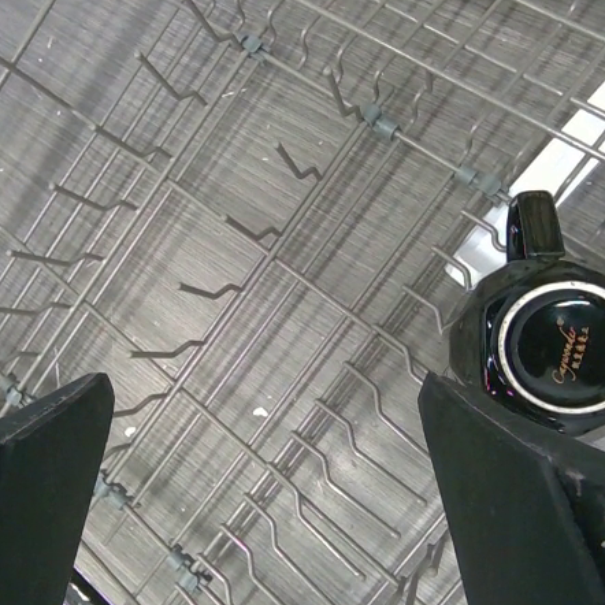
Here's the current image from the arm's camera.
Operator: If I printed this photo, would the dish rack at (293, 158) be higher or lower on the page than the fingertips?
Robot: Higher
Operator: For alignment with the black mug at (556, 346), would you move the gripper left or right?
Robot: Right
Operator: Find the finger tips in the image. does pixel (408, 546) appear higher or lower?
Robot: Lower
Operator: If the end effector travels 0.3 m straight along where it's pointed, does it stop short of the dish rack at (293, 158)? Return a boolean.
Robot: False
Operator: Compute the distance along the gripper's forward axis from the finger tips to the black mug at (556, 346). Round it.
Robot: 0.03 m
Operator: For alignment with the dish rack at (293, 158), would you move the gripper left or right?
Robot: Right
